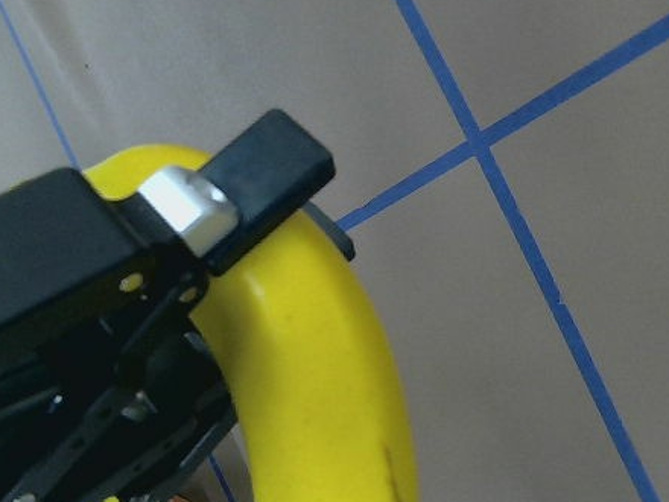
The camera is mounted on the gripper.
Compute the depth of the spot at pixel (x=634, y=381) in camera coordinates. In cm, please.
About 39.3 centimetres.
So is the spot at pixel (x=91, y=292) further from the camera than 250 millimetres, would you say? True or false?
false
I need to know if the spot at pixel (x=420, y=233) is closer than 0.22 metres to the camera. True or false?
false
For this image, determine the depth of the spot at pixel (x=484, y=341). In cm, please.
Its depth is about 44.8 centimetres.
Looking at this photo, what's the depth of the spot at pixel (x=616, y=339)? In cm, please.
Its depth is about 39.4 centimetres.
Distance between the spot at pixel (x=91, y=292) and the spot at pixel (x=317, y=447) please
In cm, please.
It comes to 6.0 centimetres.
